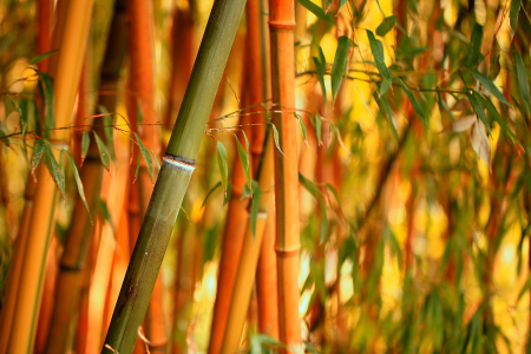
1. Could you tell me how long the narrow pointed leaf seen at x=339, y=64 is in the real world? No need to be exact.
approximately 9 cm
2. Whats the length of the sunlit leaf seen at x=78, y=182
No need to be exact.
approximately 9 cm
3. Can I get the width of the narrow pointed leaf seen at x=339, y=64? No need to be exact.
approximately 2 cm
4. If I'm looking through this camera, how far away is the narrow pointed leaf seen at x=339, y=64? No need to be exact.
approximately 84 cm
